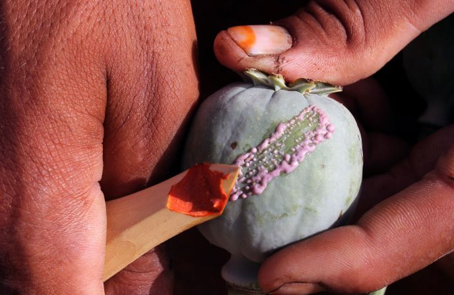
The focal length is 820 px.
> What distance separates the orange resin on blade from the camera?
189 millimetres
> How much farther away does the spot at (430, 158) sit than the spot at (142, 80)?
42 millimetres
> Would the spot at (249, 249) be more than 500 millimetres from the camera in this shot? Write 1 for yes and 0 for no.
0
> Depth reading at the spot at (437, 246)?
200 millimetres
